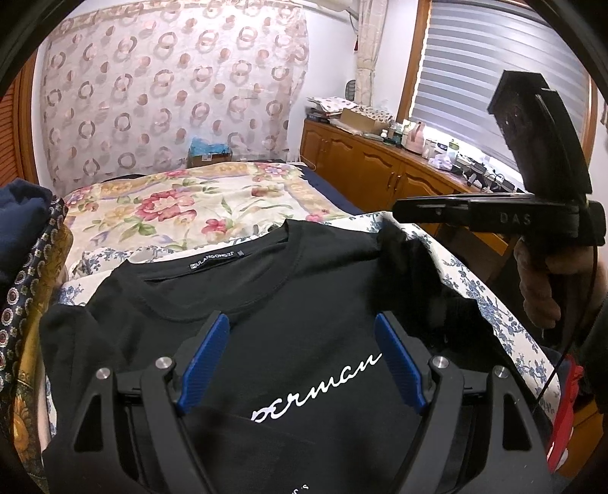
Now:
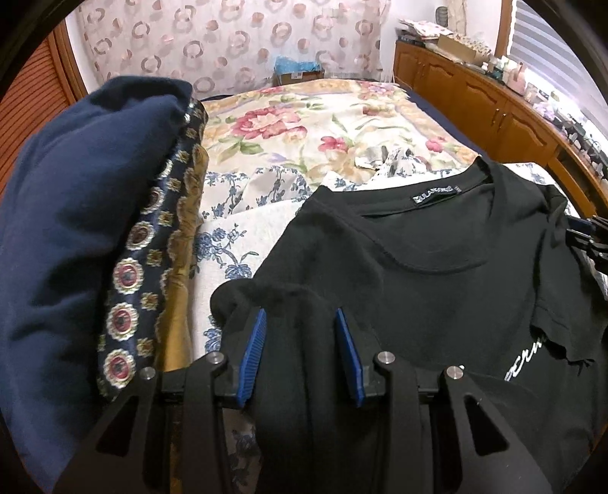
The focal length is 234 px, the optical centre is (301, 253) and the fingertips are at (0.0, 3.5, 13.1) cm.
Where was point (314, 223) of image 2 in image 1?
[111, 285]
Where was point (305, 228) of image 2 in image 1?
[106, 288]
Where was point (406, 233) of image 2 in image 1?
[172, 292]
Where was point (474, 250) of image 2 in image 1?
[223, 303]
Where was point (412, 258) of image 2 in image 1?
[168, 310]
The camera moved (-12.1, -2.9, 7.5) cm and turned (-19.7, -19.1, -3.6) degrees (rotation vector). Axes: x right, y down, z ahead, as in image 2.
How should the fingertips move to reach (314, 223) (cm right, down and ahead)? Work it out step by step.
In image 1: (111, 285)
Lens distortion: too large to triangulate
Depth by eye ≈ 14.5 cm
Right of the camera = (x − centre x) × depth / focal length = (314 − 301) × 14.5 / 234 = 0.8 cm
Down from the camera = (y − centre y) × depth / focal length = (223 − 253) × 14.5 / 234 = -1.9 cm
From the fingertips = (right, down, depth) − fingertips = (0.8, -1.9, 14.5) − (0.0, 3.5, 13.1) = (0.8, -5.4, 1.4) cm
Between the fingers? no
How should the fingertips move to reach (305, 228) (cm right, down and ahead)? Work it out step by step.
In image 1: (106, 288)
Lens distortion: too large to triangulate
Depth by eye ≈ 14.4 cm
Right of the camera = (x − centre x) × depth / focal length = (305 − 301) × 14.4 / 234 = 0.2 cm
Down from the camera = (y − centre y) × depth / focal length = (228 − 253) × 14.4 / 234 = -1.5 cm
From the fingertips = (right, down, depth) − fingertips = (0.2, -1.5, 14.4) − (0.0, 3.5, 13.1) = (0.2, -5.0, 1.3) cm
Between the fingers? no
